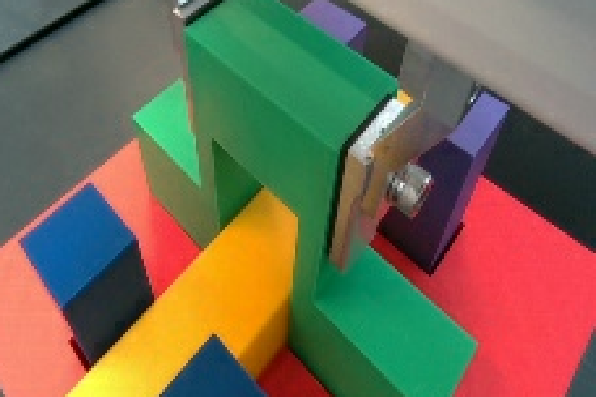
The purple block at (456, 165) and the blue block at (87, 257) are 141 millimeters apart.
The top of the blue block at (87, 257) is 109 millimeters above the table.
